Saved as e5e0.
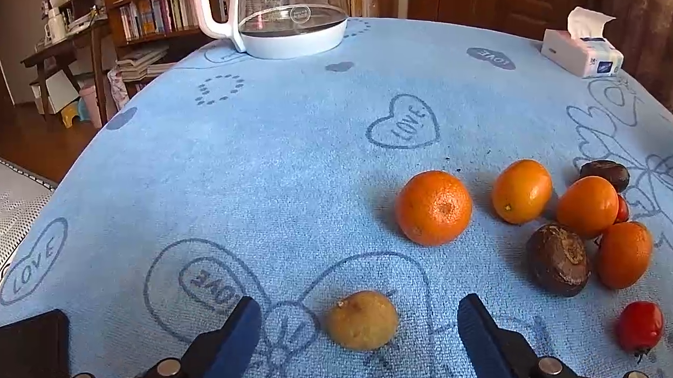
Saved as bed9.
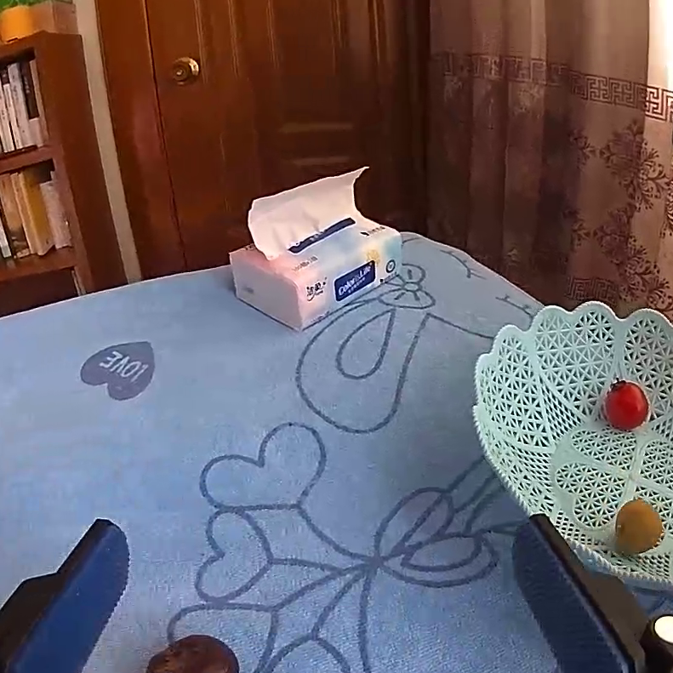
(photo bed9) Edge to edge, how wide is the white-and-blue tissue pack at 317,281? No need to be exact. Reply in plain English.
That'd be about 13cm.
